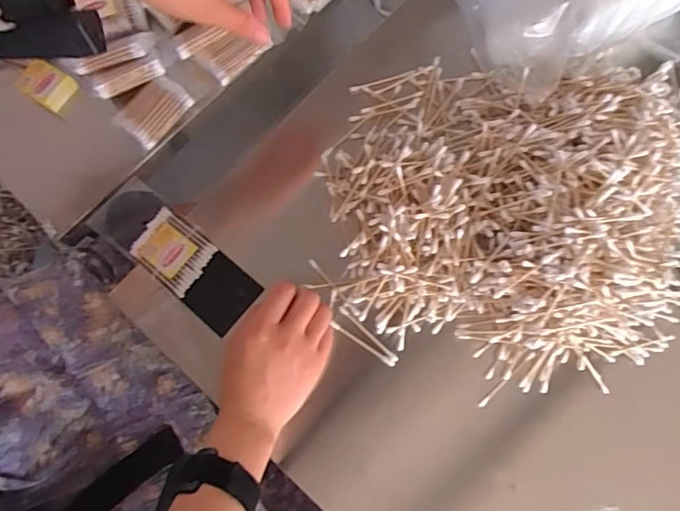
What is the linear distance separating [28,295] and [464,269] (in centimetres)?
42.3

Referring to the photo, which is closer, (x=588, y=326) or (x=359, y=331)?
(x=588, y=326)

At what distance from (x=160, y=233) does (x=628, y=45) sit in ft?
1.78

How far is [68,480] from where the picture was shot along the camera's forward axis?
19.75 inches

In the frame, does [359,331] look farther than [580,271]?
Yes

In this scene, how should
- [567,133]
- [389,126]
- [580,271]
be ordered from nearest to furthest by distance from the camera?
[580,271] < [567,133] < [389,126]

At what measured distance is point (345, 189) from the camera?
1.652ft

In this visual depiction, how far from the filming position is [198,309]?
1.594 feet

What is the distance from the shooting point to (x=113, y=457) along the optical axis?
531 mm

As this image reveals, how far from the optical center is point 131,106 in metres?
0.54

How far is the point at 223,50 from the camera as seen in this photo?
1.813 ft

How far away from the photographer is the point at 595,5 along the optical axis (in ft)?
1.53

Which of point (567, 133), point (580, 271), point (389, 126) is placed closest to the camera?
point (580, 271)

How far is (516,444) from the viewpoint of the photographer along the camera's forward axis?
84.9 centimetres

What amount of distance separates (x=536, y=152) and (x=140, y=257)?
0.39 meters

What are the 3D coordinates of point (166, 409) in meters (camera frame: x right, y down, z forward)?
(-0.164, 0.145, 0.484)

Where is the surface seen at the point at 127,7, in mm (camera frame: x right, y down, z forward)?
(-235, -275, 560)

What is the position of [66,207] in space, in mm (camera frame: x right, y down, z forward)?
(-285, -50, 532)

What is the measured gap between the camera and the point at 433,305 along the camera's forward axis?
0.47 meters

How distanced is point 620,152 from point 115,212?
0.49 meters

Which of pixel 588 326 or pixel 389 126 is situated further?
pixel 389 126

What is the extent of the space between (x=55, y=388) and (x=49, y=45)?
320 mm

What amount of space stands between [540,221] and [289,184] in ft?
1.31
